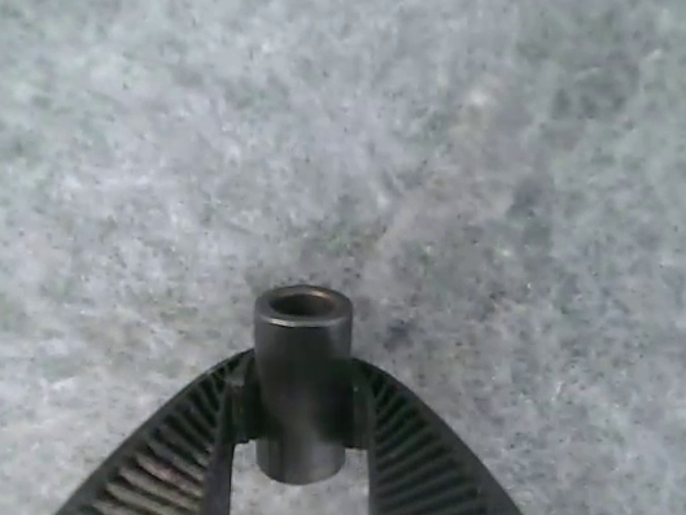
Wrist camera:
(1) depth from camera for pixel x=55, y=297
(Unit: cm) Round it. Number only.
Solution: 12
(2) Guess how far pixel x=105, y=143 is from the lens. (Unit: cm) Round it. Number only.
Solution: 12
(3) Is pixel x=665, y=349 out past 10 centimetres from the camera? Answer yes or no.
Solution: yes
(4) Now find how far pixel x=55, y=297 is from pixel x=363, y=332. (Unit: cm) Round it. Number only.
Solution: 6
